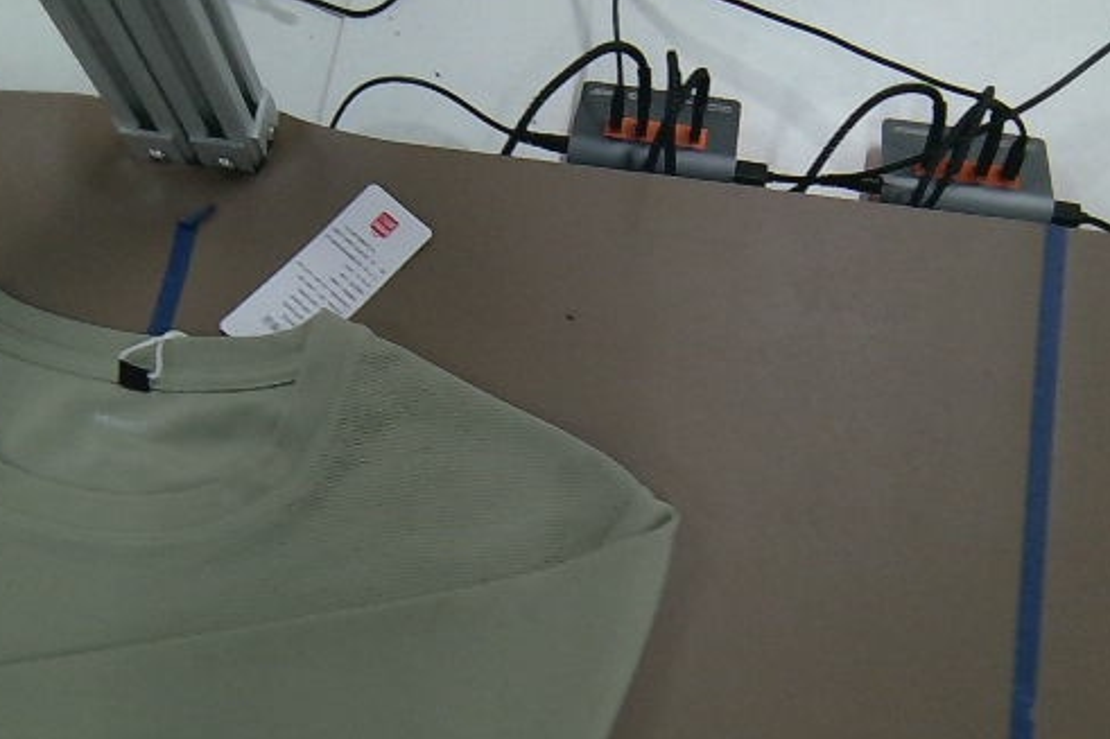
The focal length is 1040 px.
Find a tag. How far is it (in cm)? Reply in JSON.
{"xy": [335, 274], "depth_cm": 48.5}
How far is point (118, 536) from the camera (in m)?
0.45
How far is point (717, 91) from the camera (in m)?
0.63
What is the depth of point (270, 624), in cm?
44.2
